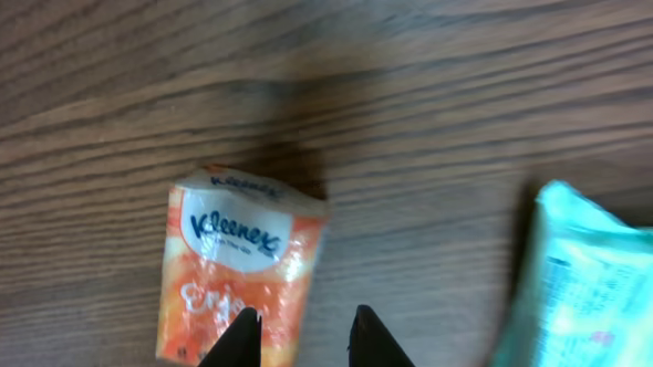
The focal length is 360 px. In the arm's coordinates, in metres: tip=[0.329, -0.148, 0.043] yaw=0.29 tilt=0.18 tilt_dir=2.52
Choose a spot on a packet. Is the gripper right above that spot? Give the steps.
Packet: pixel (246, 227)
Where the gripper would land: (306, 276)
Gap right in the image ≈ -0.020 m
Gap up in the image ≈ 0.017 m
Image right, in the arm's axes = (cos(yaw), sin(yaw)) = (cos(0.29), sin(0.29)) = (0.958, 0.286)
Image up, in the arm's axes = (-sin(yaw), cos(yaw)) = (-0.286, 0.958)
Move = gap right × image right + gap up × image up = -0.020 × (0.958, 0.286) + 0.017 × (-0.286, 0.958) = (-0.024, 0.011) m
New position = tip + move = (0.329, -0.148) + (-0.024, 0.011) = (0.305, -0.137) m
Distance to move = √((-0.024)² + 0.011²) = 0.026 m
Lined up (within 0.02 m)? 0.026 ≥ 0.02, so no
